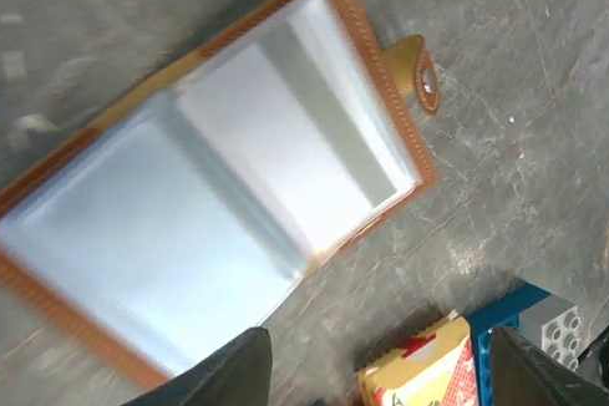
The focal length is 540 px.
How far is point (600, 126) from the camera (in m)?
0.343
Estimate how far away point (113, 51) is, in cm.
17.5
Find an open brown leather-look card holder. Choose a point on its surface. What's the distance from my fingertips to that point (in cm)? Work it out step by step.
Where the fingertips would meet: pixel (377, 337), depth ~ 14.9 cm
Open brown leather-look card holder: pixel (209, 181), depth ~ 19.5 cm
Ahead = object depth - fingertip depth = 19.5 - 14.9 = 4.6 cm
Right of the fingertips ~ -6.2 cm
Down from the fingertips ~ -5.1 cm
Distance = sqrt(ahead**2 + right**2 + down**2) = sqrt(4.6**2 + (-6.2)**2 + (-5.1)**2) = 9.3 cm
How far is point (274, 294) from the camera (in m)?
0.226
